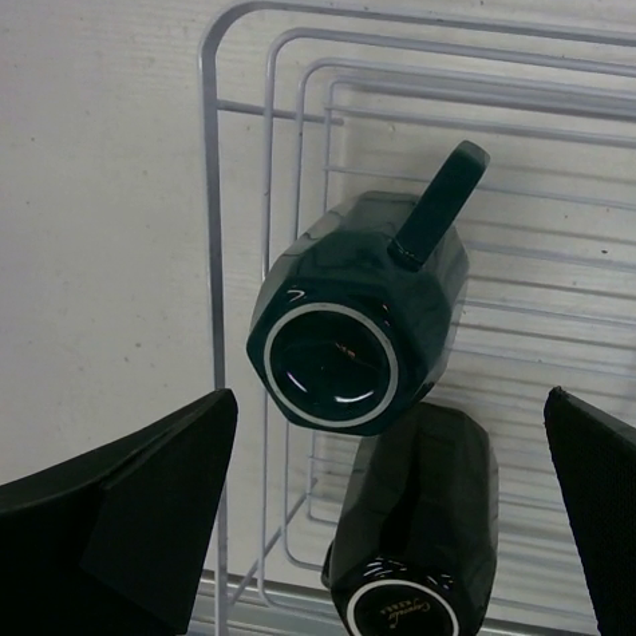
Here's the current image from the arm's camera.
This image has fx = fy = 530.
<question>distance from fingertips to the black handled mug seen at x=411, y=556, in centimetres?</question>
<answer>9.8</answer>
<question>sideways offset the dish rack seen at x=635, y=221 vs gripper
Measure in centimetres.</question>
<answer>13.0 to the right</answer>
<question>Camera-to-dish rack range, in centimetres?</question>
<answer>27.6</answer>
